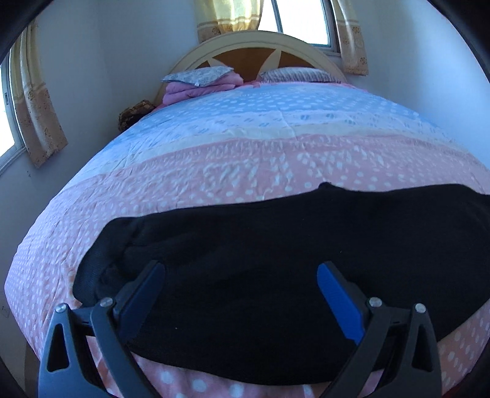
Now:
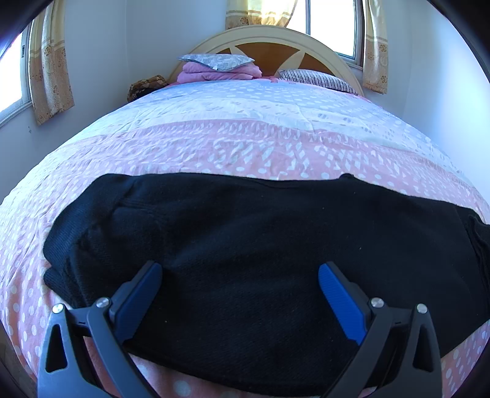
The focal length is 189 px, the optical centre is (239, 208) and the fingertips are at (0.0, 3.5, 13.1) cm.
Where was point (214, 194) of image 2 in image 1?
[207, 226]
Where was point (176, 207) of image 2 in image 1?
[176, 240]
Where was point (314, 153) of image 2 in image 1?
[297, 163]
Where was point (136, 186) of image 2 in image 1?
[140, 226]
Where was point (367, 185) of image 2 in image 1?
[344, 191]
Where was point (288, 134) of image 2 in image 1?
[271, 147]
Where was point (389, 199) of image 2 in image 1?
[368, 200]
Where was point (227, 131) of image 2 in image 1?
[214, 156]
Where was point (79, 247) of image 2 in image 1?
[100, 283]
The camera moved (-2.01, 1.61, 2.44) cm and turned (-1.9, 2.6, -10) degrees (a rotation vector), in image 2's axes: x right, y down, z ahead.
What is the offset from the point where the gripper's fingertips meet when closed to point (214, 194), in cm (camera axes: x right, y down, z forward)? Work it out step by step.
In image 1: (207, 226)
Lens distortion: small
Corrected for the turn = (207, 226) rotated by (1.9, -2.6, 10) degrees = (196, 213)
Shift in y = 213 - 194 = 19 px
Pixels from centre = 213 - 208 = 5 px
Depth = (focal length * move down - pixels from centre * move ahead) / shift = (189 * 1.61 - 5 * 2.44) / 19 = (304.29 - 12.2) / 19 = 292.09 / 19 = 15.4 cm
Right of the camera = (x - centre x) * depth / focal length = (214 - 239) * 15.4 / 189 = -2.0 cm
Down from the camera = (y - centre y) * depth / focal length = (194 - 208) * 15.4 / 189 = -1.1 cm
From the fingertips = (right, down, depth) - fingertips = (-2.0, -1.1, 15.4) - (0.0, 3.5, 13.1) = (-2.0, -4.6, 2.3) cm
Would closing now pinch that exact spot? no
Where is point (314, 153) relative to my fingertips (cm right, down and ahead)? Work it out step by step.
In image 1: (297, 163)
Lens distortion: too large to triangulate
Estimated depth: about 23.8 cm
Right of the camera: about 10.5 cm
Down from the camera: about -7.6 cm
From the fingertips = (right, down, depth) - fingertips = (10.5, -7.6, 23.8) - (0.0, 3.5, 13.1) = (10.5, -11.1, 10.7) cm
Would closing now pinch that exact spot? no
